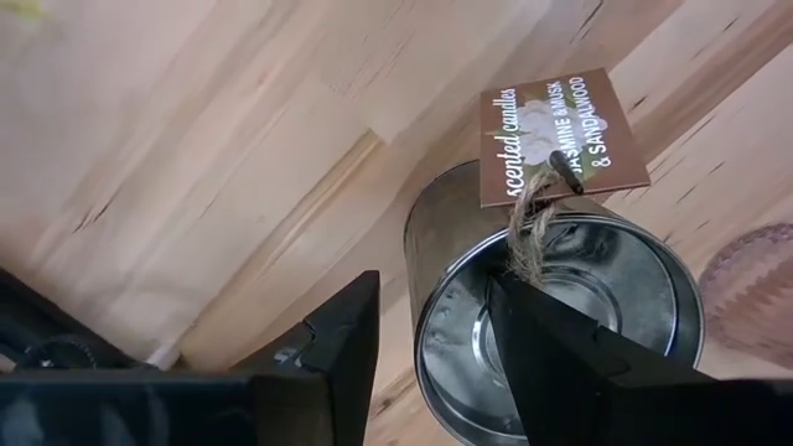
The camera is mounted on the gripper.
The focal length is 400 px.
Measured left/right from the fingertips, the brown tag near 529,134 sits 2 cm right.
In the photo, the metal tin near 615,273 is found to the right of the gripper.
